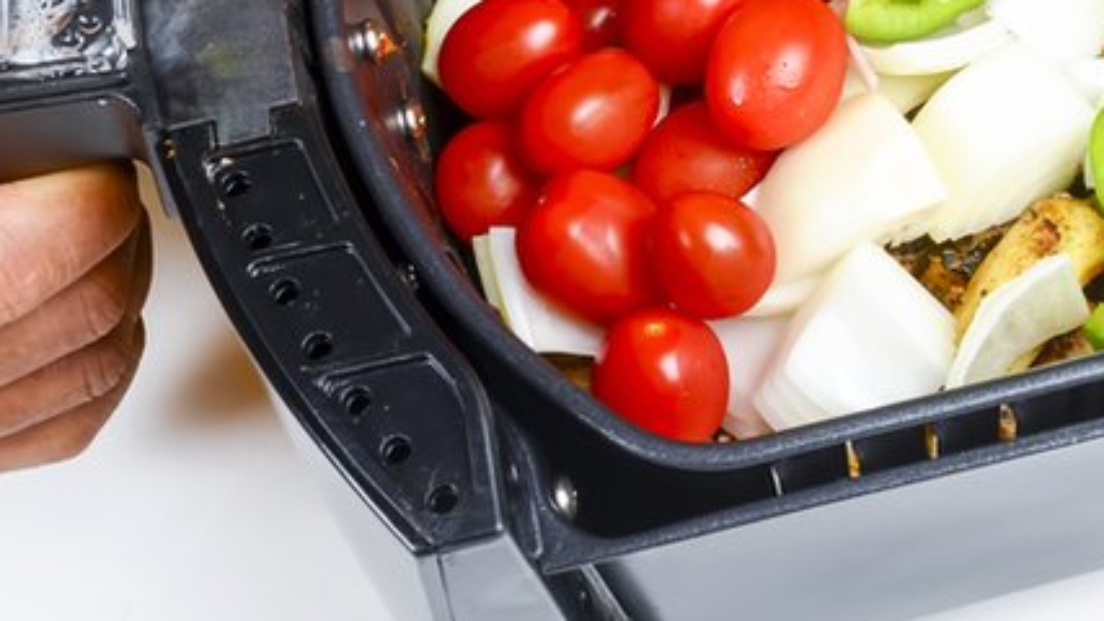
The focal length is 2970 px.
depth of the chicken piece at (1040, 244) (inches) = 22
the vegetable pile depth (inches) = 23
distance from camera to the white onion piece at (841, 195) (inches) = 22
